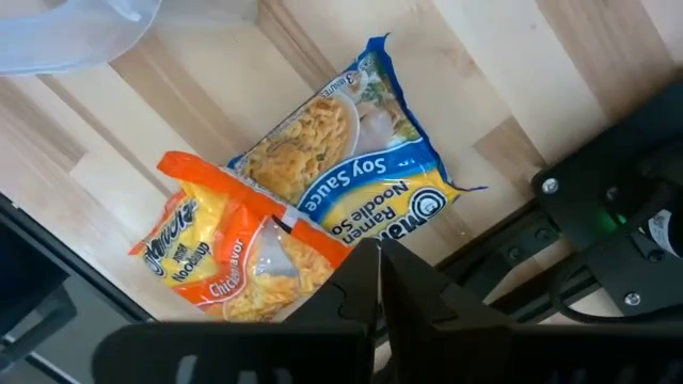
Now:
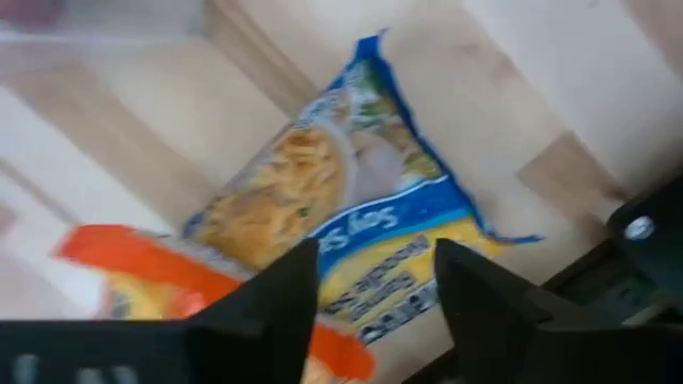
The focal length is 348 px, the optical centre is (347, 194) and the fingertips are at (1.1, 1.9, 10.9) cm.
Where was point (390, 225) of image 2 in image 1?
[381, 171]
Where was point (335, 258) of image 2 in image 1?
[340, 193]
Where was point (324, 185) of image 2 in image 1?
[337, 139]
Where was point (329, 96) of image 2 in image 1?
[345, 75]
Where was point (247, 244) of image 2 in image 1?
[276, 179]
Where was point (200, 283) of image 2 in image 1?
[246, 199]
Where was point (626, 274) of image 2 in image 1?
[542, 218]
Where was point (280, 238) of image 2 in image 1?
[302, 175]
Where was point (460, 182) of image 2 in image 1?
[431, 142]
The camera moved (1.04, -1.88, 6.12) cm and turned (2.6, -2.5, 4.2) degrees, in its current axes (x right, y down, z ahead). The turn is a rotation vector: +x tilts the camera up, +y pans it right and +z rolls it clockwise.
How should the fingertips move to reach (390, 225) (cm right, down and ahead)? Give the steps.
Match in image 1: (381, 171)
Lens distortion: small
Without the rotation = (381, 171) rotated by (-2.6, 2.5, -4.2) degrees = (395, 184)
Parallax in y = 184 - 225 = -41 px
Pixels from centre = 184 - 194 = -10 px
Depth = (focal length · move down - pixels from centre · move ahead) / parallax = (348 · (-1.88) - (-10) · 6.12) / (-41) = (-654.24 - (-61.2)) / (-41) = -593.04 / (-41) = 14.5 cm
Right of the camera = (x - centre x) · depth / focal length = (390 - 347) · 14.5 / 348 = 1.8 cm
Down from the camera = (y - centre y) · depth / focal length = (225 - 194) · 14.5 / 348 = 1.3 cm
Offset = (right, down, depth) - fingertips = (1.8, 1.3, 14.5) - (1.1, 1.9, 10.9) = (0.7, -0.6, 3.6) cm
If I closed now, would that point be between the fingertips? no
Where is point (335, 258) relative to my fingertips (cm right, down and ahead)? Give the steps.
Match in image 1: (340, 193)
Lens distortion: small
Without the rotation = (340, 193) rotated by (-2.6, 2.5, -4.2) degrees = (356, 209)
Parallax in y = 209 - 258 = -49 px
Pixels from centre = 209 - 194 = 15 px
Depth = (focal length · move down - pixels from centre · move ahead) / parallax = (348 · (-1.88) - 15 · 6.12) / (-49) = (-654.24 - 91.8) / (-49) = -746.04 / (-49) = 15.2 cm
Right of the camera = (x - centre x) · depth / focal length = (335 - 347) · 15.2 / 348 = -0.5 cm
Down from the camera = (y - centre y) · depth / focal length = (258 - 194) · 15.2 / 348 = 2.8 cm
Offset = (right, down, depth) - fingertips = (-0.5, 2.8, 15.2) - (1.1, 1.9, 10.9) = (-1.6, 0.9, 4.3) cm
If I closed now, would that point be between the fingertips? no
